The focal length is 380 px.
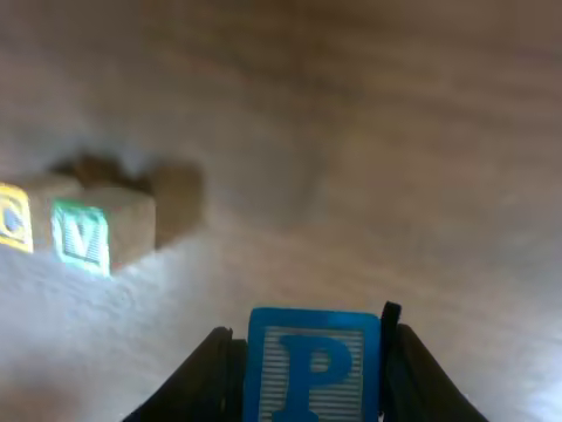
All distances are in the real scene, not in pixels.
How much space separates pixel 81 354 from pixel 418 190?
0.751 feet

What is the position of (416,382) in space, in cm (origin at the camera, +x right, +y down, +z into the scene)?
(2.2, 2.8, 6.2)

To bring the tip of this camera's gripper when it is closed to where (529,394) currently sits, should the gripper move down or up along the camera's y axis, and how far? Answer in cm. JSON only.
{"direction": "down", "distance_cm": 3.9}

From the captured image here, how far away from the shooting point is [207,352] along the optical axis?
0.074 meters

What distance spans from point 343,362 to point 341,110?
4.04 inches

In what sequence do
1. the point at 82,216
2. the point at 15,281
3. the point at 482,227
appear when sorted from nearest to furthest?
1. the point at 482,227
2. the point at 82,216
3. the point at 15,281

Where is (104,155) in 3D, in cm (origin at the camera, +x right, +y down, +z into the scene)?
(-9.0, -2.9, 19.6)

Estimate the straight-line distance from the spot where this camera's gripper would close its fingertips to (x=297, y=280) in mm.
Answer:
79

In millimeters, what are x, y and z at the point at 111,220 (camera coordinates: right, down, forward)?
(-76, 4, 171)

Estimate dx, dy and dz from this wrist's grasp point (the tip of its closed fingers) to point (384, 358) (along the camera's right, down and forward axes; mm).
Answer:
(19, -5, -20)

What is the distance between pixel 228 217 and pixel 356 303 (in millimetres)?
70

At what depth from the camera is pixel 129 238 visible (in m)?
0.183

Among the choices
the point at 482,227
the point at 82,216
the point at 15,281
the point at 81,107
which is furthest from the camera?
the point at 15,281

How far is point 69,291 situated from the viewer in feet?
0.764

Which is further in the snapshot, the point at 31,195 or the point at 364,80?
the point at 31,195

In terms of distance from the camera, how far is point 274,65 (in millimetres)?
154

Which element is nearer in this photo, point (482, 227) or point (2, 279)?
point (482, 227)

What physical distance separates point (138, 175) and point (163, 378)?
0.393 ft

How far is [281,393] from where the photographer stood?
0.073 meters

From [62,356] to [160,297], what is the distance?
104 millimetres

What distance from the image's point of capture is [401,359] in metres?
0.070

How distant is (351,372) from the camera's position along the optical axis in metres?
0.073

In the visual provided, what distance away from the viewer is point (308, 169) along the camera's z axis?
15.9 cm

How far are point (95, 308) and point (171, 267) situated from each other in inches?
2.67

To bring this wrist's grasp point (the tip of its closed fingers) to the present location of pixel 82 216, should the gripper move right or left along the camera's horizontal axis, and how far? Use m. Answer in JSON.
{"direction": "left", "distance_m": 0.090}

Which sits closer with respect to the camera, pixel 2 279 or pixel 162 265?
pixel 162 265

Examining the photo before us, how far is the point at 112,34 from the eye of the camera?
0.582 ft
